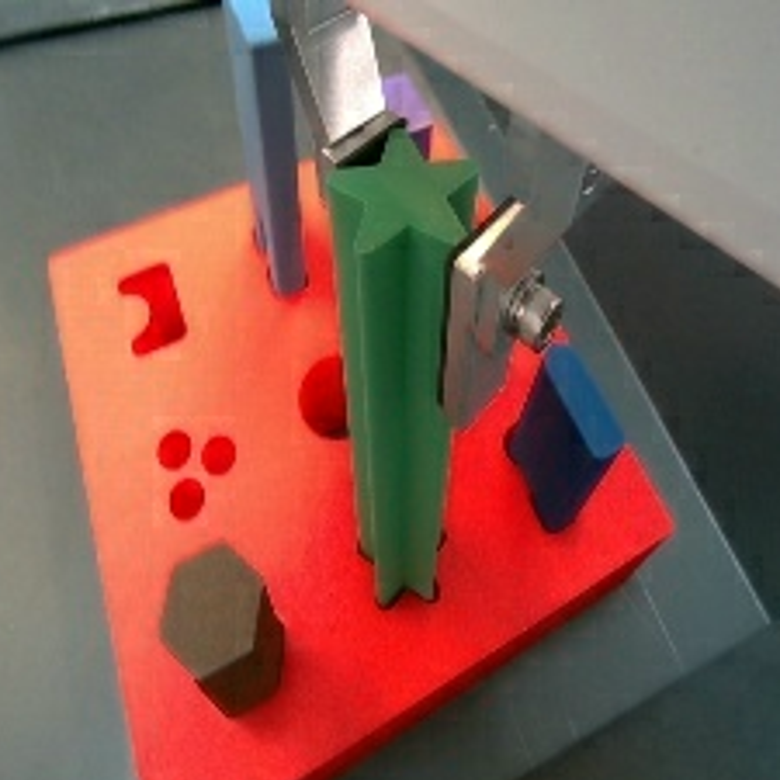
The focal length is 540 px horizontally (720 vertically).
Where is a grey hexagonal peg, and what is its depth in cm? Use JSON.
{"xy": [223, 625], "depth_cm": 16.4}
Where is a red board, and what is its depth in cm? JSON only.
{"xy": [237, 358], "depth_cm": 26.2}
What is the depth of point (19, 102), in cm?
39.9
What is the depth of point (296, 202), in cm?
24.6
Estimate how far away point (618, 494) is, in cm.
24.7
